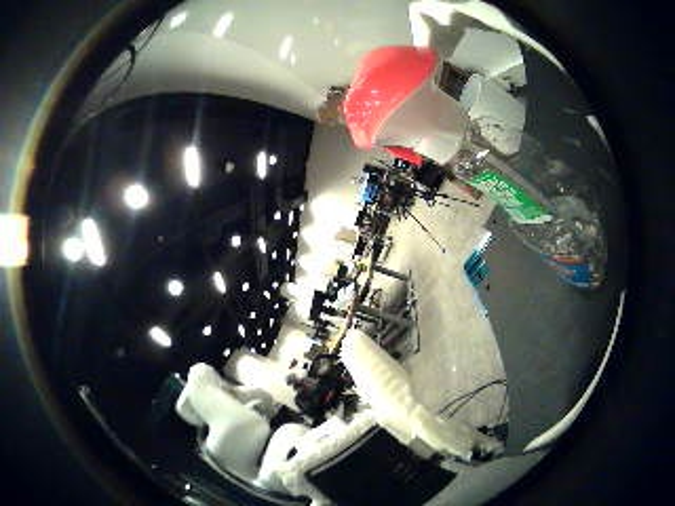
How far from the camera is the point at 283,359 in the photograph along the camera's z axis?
237.62 inches

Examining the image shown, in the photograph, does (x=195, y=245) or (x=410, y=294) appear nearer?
(x=410, y=294)

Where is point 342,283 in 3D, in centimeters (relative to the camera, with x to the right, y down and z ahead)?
(11.8, 52.2, 242.8)

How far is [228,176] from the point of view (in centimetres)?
302.2

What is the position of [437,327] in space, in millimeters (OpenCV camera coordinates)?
(951, 726, 1231)

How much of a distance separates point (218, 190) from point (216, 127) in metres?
1.378

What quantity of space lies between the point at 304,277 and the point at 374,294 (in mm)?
4645

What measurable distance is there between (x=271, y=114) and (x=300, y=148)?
1.898 m

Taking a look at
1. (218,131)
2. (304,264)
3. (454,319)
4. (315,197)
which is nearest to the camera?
(454,319)

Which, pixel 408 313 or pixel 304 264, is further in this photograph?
pixel 304 264

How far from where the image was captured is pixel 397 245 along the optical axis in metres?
3.635

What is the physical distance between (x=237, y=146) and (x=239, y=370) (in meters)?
6.945

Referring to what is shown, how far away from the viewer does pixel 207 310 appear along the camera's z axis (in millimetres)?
3325

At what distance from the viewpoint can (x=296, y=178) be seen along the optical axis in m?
5.652

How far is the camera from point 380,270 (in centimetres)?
230.9

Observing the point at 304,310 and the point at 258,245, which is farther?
the point at 304,310

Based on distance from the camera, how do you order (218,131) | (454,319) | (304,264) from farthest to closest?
(304,264) > (218,131) > (454,319)

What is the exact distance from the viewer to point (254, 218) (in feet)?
13.802

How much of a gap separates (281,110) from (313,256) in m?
5.647

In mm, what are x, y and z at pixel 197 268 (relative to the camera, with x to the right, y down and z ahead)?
(-3066, 427, 2846)

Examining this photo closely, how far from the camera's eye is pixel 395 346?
1846 millimetres

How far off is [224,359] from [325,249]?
5844mm

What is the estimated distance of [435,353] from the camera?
3.564 feet
